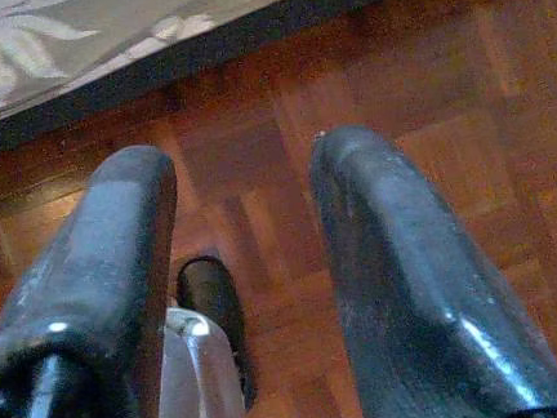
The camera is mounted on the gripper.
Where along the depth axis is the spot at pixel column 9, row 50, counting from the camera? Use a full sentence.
The distance between the lens and the spot at pixel column 9, row 50 is 39.7 centimeters.
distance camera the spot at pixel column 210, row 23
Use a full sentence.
The depth at the spot at pixel column 210, row 23 is 48.3 centimeters.
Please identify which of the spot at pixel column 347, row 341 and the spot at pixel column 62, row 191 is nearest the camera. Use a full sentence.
Between the spot at pixel column 347, row 341 and the spot at pixel column 62, row 191, the one more in the foreground is the spot at pixel column 347, row 341.
